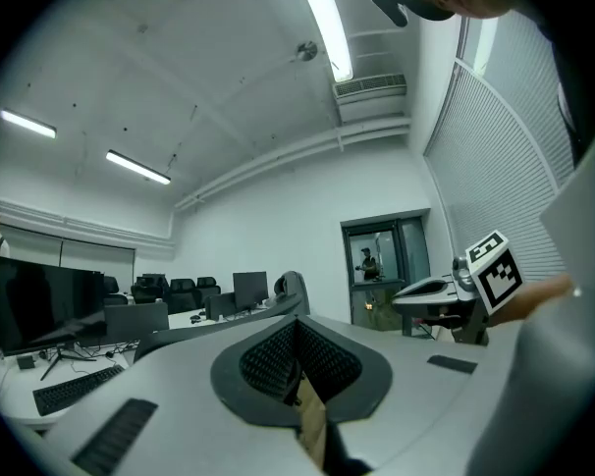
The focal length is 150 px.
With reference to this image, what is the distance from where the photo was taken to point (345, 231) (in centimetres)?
210.8

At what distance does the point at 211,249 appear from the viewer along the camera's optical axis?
278.6cm

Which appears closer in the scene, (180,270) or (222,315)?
(222,315)

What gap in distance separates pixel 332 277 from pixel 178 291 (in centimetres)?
202.6

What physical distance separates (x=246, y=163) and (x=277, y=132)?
2.456 ft

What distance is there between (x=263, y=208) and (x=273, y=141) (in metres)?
1.230

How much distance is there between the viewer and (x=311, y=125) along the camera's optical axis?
2083mm

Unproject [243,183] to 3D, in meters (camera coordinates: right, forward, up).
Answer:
(-1.062, 2.763, 1.105)

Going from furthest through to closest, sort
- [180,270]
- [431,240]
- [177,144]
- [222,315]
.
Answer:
[180,270] → [177,144] → [431,240] → [222,315]

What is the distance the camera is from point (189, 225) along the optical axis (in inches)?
130.38

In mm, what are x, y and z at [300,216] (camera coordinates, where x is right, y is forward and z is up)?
(51, 2162, 319)

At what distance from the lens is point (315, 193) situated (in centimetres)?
213.6

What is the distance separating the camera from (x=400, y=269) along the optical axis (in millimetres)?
1762

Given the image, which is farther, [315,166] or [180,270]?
[180,270]

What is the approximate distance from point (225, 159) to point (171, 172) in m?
1.239

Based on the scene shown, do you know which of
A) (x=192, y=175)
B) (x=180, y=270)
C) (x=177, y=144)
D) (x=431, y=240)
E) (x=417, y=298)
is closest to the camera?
(x=417, y=298)

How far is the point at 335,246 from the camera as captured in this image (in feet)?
6.218

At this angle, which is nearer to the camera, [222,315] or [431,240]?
[222,315]

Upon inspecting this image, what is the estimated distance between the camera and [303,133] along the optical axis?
225.4cm

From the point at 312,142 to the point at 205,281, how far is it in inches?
106.32

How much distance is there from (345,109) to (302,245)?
1.895m

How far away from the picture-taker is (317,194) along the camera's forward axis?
2121 millimetres

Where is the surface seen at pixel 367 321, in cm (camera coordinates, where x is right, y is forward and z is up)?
(101.2, 184.1, -119.1)
